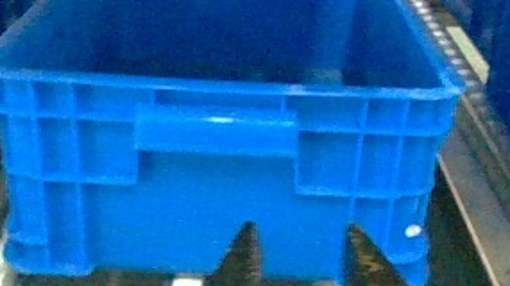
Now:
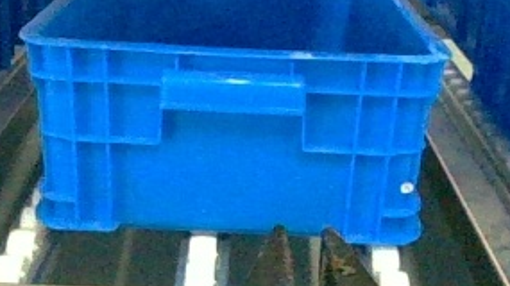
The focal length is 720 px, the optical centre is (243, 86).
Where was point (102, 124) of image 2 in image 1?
[72, 162]
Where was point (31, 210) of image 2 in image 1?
[0, 248]
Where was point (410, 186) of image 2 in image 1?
[417, 229]
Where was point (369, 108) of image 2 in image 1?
[371, 146]
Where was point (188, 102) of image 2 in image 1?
[166, 143]
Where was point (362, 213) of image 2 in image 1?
hidden
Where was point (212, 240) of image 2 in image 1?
[196, 283]
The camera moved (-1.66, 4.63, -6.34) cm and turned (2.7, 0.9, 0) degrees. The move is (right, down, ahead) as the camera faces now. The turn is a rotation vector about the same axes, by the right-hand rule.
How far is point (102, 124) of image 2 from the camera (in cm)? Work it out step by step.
Match in image 1: (72, 162)
Lens distortion: small
Corrected for the turn = (72, 162) rotated by (-2.7, -0.9, 0) degrees = (59, 197)
Shift in y = 197 - 124 = 73 px
Pixels from centre = 197 - 86 = 111 px
Depth = (focal length · move down - pixels from centre · move ahead) / shift = (720 · 4.63 - 111 · (-6.34)) / 73 = (3333.6 - (-703.74)) / 73 = 4037.34 / 73 = 55.3 cm
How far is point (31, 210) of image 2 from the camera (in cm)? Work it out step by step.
Match in image 1: (0, 248)
Lens distortion: small
Corrected for the turn = (0, 248) rotated by (-2.7, -0.9, 0) degrees = (-16, 285)
Shift in y = 285 - 210 = 75 px
Pixels from centre = 285 - 86 = 199 px
Depth = (focal length · move down - pixels from centre · move ahead) / shift = (720 · 4.63 - 199 · (-6.34)) / 75 = (3333.6 - (-1261.66)) / 75 = 4595.26 / 75 = 61.3 cm
